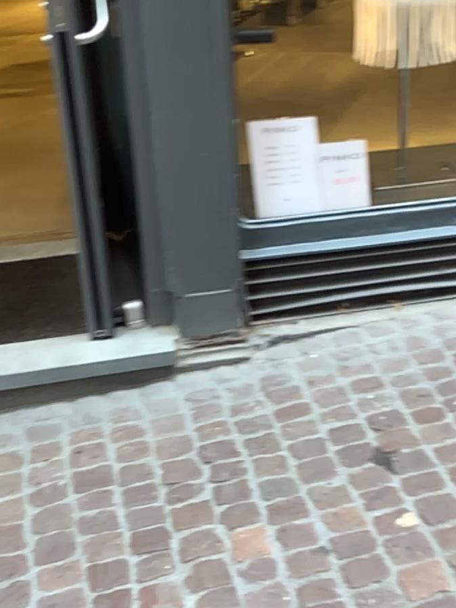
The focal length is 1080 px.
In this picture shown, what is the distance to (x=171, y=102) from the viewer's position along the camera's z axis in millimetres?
3008

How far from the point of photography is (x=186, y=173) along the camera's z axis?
10.2ft

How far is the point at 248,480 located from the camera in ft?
8.85

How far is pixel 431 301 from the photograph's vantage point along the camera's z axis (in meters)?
3.44

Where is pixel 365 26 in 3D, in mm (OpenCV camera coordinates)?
(438, -882, 3431)

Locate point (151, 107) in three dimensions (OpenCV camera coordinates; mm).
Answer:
(-208, -539, 3014)

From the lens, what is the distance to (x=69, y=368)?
10.5 feet

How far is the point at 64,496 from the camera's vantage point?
2743 millimetres

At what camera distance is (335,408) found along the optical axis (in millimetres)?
2942

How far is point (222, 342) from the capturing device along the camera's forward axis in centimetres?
331

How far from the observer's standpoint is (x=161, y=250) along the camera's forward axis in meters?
3.18

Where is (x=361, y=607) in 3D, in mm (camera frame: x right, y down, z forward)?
(276, 634, 2223)
